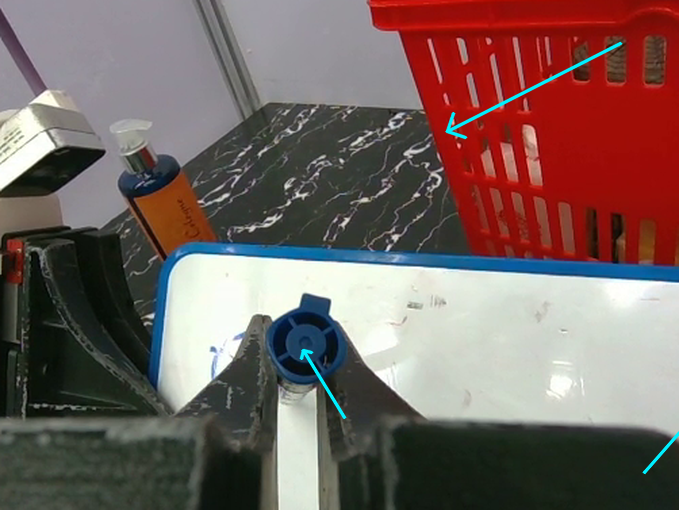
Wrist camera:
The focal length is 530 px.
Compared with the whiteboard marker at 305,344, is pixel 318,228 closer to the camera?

no

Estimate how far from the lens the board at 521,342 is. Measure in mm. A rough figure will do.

I'd say 210 millimeters.

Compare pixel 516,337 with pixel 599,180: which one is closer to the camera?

I'd say pixel 516,337.

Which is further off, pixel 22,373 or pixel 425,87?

Pixel 425,87, I'd say.

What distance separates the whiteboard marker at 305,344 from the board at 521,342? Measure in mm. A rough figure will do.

142 millimeters

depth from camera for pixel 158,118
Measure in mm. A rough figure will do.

It's 760 millimeters away.

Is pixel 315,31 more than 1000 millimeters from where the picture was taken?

no

